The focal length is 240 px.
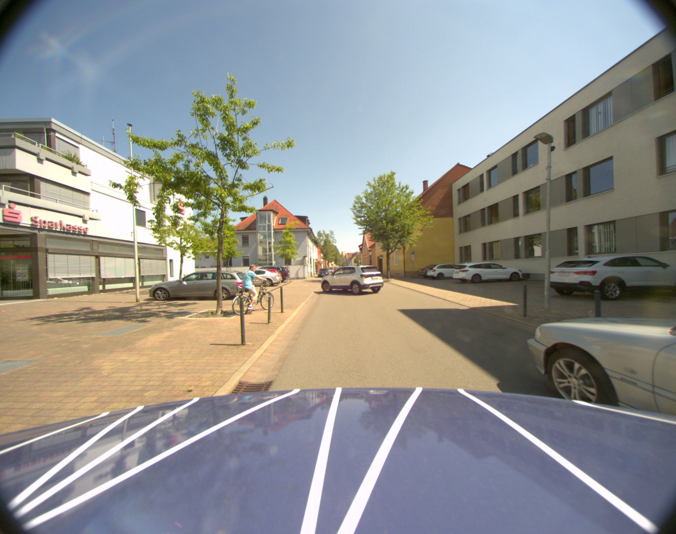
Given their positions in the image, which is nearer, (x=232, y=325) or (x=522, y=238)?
(x=232, y=325)

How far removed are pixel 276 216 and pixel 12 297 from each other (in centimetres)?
2731

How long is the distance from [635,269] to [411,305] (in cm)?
776

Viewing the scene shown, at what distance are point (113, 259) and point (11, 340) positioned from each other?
1209cm

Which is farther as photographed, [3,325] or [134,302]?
[134,302]

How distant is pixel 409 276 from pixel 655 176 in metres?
19.3

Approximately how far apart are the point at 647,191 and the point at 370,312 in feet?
45.6

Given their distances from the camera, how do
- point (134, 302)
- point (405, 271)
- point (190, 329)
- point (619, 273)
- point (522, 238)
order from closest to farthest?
1. point (190, 329)
2. point (619, 273)
3. point (134, 302)
4. point (522, 238)
5. point (405, 271)

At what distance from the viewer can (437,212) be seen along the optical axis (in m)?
28.0

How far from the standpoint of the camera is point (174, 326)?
7019 millimetres

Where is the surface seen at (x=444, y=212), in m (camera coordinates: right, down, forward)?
(12.42, -6.69, 28.02)

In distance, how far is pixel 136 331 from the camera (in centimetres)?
655

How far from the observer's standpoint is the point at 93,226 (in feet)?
46.5

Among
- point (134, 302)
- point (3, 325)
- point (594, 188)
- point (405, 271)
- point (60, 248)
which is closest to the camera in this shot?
point (3, 325)

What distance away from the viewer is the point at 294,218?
3616cm

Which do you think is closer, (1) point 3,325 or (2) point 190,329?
(2) point 190,329

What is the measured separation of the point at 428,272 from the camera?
2303 cm

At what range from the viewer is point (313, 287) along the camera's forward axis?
19269mm

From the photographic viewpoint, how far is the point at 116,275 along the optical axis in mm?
15592

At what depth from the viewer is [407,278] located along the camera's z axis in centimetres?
2673

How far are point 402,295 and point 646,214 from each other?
37.4 feet

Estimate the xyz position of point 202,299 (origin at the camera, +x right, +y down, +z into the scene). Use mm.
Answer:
(-6526, 1415, 11293)

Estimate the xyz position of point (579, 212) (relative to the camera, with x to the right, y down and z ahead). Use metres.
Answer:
(13.84, -3.31, 13.69)
